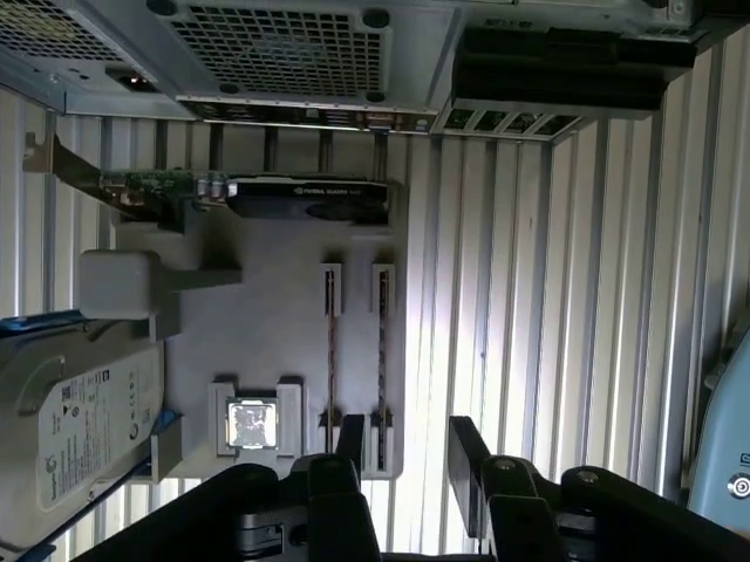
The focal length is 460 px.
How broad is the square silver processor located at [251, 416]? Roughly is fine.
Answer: About 0.03 m.
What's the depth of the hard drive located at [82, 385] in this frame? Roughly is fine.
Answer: Close to 0.24 m.
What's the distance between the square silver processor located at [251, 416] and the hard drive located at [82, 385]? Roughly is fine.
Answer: Roughly 0.11 m in a straight line.
